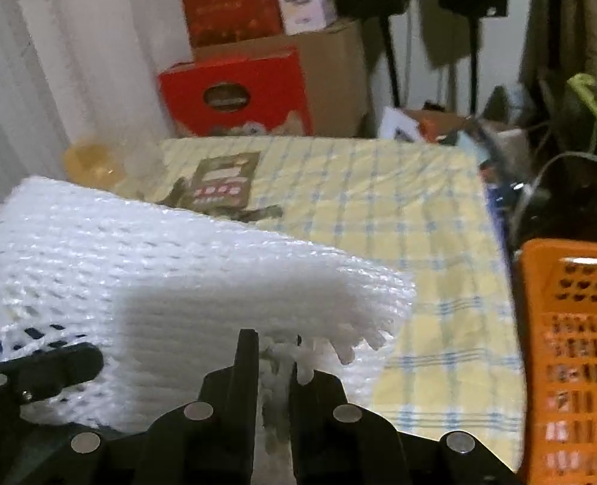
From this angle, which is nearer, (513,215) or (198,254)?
(198,254)

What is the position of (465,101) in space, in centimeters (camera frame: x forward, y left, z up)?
(103.3, -53.9, 44.5)

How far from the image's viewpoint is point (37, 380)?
0.349 ft

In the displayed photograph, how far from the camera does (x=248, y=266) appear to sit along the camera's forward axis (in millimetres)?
135

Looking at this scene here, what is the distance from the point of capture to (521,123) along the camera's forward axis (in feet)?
2.454

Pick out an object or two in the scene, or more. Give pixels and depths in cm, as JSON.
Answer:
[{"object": "yellow checked table", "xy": [428, 219], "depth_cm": 33.4}]

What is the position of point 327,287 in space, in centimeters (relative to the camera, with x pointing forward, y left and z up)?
(13.1, -1.1, -1.6)

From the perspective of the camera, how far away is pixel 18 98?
465mm

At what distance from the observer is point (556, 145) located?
0.580m

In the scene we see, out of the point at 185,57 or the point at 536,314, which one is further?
the point at 185,57

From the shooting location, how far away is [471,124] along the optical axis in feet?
2.383

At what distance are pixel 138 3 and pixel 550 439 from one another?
3.165 ft

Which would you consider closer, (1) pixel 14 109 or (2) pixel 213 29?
(1) pixel 14 109

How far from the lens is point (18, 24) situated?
1.272 feet

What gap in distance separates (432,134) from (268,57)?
1.261ft

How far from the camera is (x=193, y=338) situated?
0.447 feet

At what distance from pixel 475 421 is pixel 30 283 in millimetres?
246

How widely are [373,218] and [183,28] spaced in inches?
28.28
